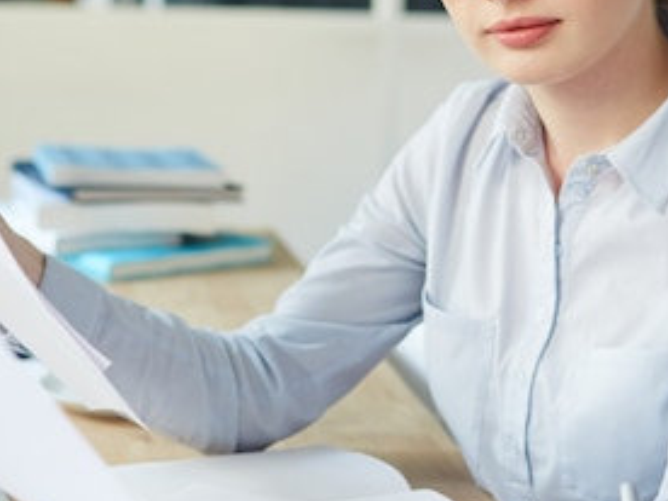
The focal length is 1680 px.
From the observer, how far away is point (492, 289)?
4.81ft

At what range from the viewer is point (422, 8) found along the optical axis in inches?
162

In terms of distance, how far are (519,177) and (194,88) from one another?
2.61 meters

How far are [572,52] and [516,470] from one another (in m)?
0.35

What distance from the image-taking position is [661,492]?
116 cm

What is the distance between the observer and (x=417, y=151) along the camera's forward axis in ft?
5.18

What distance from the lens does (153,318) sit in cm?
144

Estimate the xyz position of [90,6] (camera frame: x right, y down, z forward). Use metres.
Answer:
(-0.58, -0.58, 4.01)

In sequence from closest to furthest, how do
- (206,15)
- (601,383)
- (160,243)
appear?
(601,383), (160,243), (206,15)

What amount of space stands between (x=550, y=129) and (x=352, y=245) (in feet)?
0.77

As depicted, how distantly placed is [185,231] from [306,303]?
840 mm

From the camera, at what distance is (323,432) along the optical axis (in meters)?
1.51

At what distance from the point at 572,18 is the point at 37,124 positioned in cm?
279

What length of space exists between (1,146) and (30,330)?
3008mm

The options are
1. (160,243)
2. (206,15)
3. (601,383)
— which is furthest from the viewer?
(206,15)

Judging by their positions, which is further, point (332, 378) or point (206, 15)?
point (206, 15)

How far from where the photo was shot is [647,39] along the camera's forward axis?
1440 mm

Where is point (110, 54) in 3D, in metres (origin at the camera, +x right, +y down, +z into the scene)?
(-0.53, -0.47, 4.00)

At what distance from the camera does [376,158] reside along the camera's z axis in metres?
4.10

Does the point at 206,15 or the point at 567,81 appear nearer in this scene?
the point at 567,81

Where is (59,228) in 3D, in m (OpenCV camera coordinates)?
(-0.37, -0.03, 2.28)

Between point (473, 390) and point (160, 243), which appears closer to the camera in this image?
point (473, 390)

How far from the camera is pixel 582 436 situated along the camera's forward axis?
136 cm
